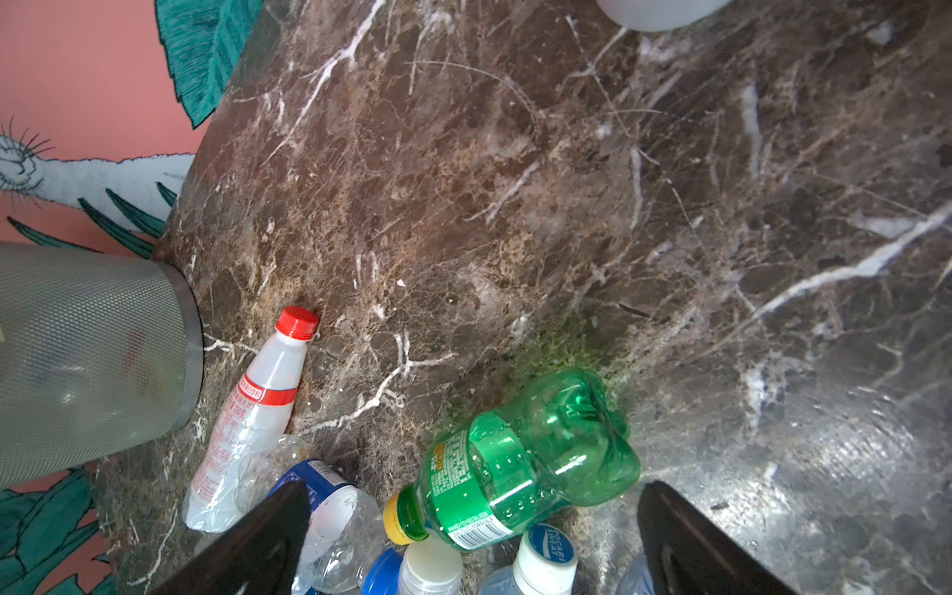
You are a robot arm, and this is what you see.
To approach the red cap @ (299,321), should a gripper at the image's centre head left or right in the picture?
left

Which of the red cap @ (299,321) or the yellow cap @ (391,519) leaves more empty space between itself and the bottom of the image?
the red cap

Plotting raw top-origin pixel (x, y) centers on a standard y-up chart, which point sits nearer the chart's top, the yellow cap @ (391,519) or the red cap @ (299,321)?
the yellow cap

